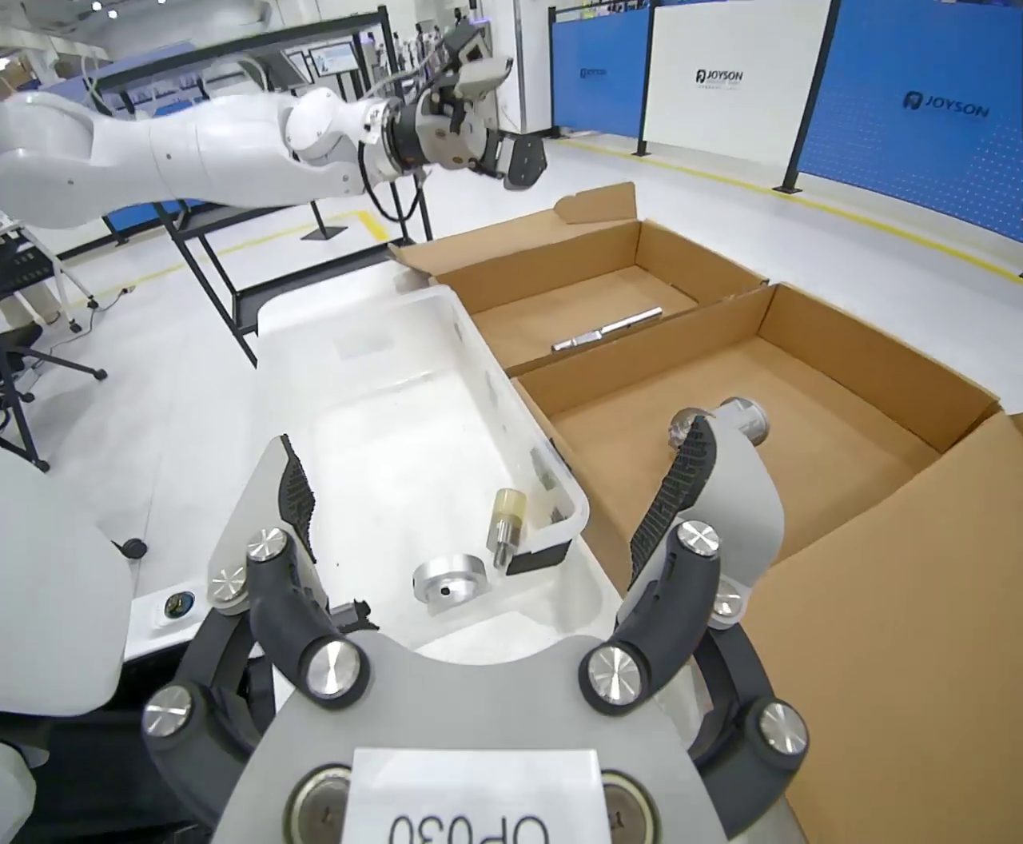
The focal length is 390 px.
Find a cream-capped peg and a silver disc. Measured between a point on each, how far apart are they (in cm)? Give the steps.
Cream-capped peg: pixel (504, 523), depth ≈ 29.0 cm
Silver disc: pixel (450, 580), depth ≈ 26.4 cm
Gap across the image ≈ 4.9 cm
Depth gap = 29.0 − 26.4 = 2.6 cm
Total distance = √(gap across the image² + depth gap²) = √(4.9² + 2.6²) = 5.5 cm
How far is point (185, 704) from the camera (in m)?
0.06
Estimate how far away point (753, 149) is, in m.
2.67
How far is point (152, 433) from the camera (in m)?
1.54
